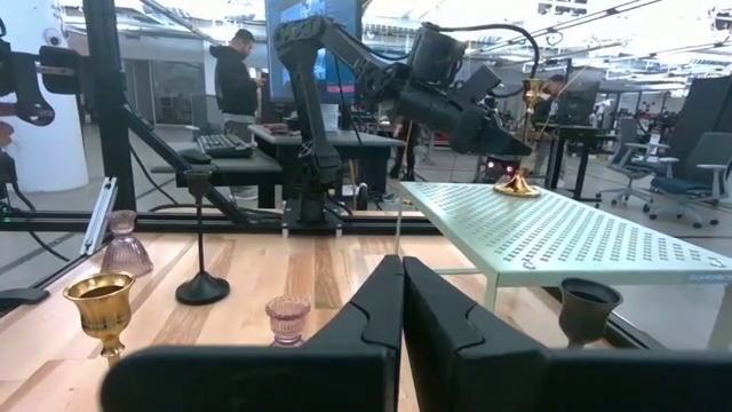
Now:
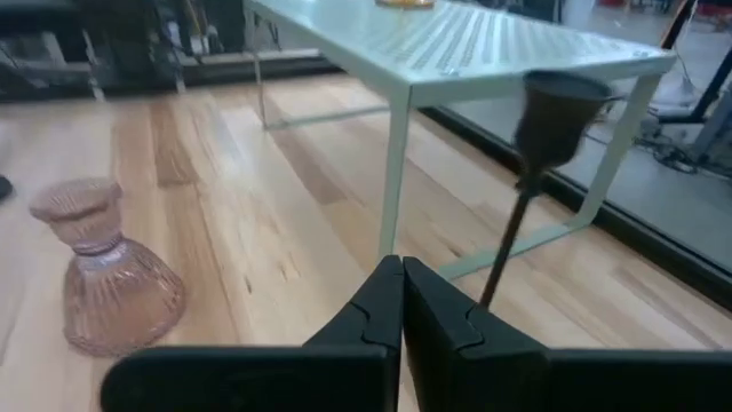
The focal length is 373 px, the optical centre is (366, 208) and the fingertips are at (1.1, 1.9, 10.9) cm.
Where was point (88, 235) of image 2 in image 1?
[286, 331]
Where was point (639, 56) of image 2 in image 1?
[717, 267]
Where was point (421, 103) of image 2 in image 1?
[507, 284]
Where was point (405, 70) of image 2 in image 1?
[497, 260]
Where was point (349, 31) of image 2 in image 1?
[465, 220]
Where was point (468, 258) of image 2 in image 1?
out of view
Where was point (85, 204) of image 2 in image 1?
[292, 312]
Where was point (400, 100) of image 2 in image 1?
[491, 279]
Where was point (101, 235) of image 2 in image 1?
[292, 333]
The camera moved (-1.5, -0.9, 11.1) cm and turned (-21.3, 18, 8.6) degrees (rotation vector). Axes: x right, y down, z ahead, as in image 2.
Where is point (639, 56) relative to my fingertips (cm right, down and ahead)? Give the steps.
Match in image 1: (717, 267)
Lens distortion: small
Corrected for the turn = (717, 267) rotated by (21.3, -18, -8.6) degrees = (543, 91)
Parallax in x = 543 - 639 = -96 px
Pixels from centre = 543 - 366 = 177 px
Depth = (focal length * move right - pixels from centre * move ahead) / parallax = (373 * (-1.5) - 177 * 11.1) / (-96) = (-559.5 - 1964.7) / (-96) = -2524.2 / (-96) = 26.3 cm
Right of the camera ~ 19.5 cm
Down from the camera ~ -10.8 cm
From the fingertips = (right, down, depth) - fingertips = (19.5, -10.8, 26.3) - (1.1, 1.9, 10.9) = (18.4, -12.7, 15.4) cm
Would closing now pinch that exact spot? no
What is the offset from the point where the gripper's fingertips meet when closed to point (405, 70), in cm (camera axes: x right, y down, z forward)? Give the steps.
Match in image 1: (497, 260)
Lens distortion: small
Corrected for the turn = (497, 260) rotated by (21.3, -18, -8.6) degrees = (371, 109)
Parallax in y = 109 - 70 = 39 px
Pixels from centre = 109 - 208 = -99 px
Depth = (focal length * move down - pixels from centre * move ahead) / parallax = (373 * (-0.9) - (-99) * 11.1) / 39 = (-335.7 - (-1098.9)) / 39 = 763.2 / 39 = 19.6 cm
Right of the camera = (x - centre x) * depth / focal length = (405 - 366) * 19.6 / 373 = 2.0 cm
Down from the camera = (y - centre y) * depth / focal length = (70 - 208) * 19.6 / 373 = -7.3 cm
From the fingertips = (right, down, depth) - fingertips = (2.0, -7.3, 19.6) - (1.1, 1.9, 10.9) = (0.9, -9.2, 8.7) cm
Would closing now pinch that exact spot? no
